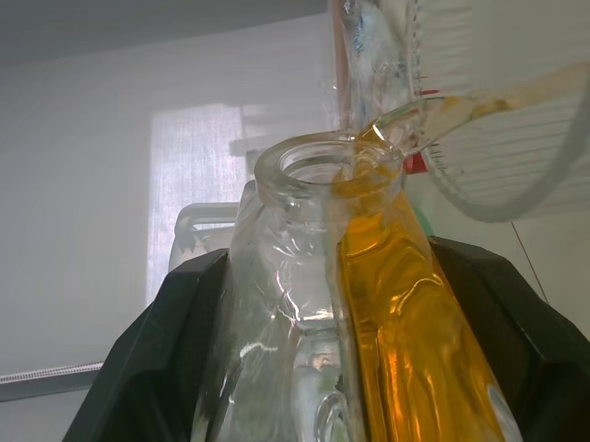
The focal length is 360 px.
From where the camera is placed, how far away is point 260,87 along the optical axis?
2.709 feet

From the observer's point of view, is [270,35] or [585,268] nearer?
[585,268]

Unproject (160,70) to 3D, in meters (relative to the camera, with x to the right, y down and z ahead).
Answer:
(-0.312, -0.350, 0.836)

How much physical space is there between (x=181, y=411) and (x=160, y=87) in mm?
886

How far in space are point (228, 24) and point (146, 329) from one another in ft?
3.08

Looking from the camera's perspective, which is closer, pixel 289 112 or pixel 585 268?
pixel 585 268

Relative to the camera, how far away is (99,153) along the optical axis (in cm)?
79.5

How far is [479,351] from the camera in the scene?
0.220 feet

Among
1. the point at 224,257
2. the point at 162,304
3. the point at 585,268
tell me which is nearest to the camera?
the point at 162,304

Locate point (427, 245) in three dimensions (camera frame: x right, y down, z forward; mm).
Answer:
(30, 6, 83)

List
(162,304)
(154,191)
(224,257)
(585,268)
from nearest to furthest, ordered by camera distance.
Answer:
(162,304), (224,257), (585,268), (154,191)

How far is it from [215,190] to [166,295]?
27.92 inches

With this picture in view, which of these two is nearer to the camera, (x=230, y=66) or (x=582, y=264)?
(x=582, y=264)

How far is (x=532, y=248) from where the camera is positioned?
20.1 cm

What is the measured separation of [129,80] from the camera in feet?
2.73

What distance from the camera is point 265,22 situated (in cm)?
85.6

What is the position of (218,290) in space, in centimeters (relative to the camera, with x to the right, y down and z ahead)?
(-1.7, 1.6, 8.2)

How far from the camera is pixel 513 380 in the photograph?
6.3 centimetres

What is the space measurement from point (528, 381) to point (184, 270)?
0.07 metres

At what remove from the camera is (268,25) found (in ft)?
2.82

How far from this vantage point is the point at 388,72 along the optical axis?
317mm

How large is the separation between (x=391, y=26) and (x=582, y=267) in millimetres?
279

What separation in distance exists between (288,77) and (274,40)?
0.336ft
